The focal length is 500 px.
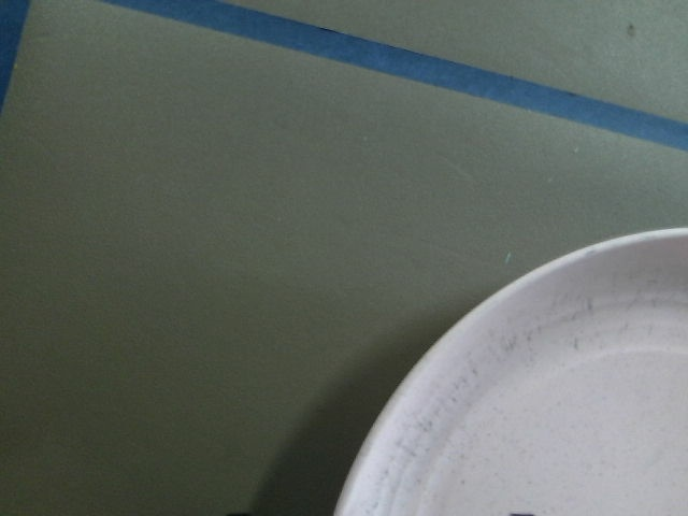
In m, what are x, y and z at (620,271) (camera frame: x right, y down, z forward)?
(0.088, 0.003, 0.159)

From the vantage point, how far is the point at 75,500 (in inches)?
6.25

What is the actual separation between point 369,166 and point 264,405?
87 millimetres

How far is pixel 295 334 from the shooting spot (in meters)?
0.166

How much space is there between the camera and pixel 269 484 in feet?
0.537

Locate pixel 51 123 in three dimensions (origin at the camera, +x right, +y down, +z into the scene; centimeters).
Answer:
(-9.5, -4.5, 16.2)

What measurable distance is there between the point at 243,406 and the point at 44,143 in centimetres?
10.7

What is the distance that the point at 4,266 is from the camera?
0.160 meters

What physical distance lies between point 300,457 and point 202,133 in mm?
112

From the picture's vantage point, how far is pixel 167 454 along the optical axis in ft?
0.530

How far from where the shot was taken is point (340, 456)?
166mm

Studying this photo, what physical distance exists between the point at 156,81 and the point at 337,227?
0.077 m

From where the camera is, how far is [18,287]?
0.160 meters

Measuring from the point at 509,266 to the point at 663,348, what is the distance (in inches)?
2.35

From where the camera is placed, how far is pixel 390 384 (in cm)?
16.8

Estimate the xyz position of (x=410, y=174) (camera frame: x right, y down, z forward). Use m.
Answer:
(0.022, -0.030, 0.171)

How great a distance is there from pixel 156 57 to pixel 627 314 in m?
0.179

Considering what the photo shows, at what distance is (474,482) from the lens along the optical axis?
0.527ft
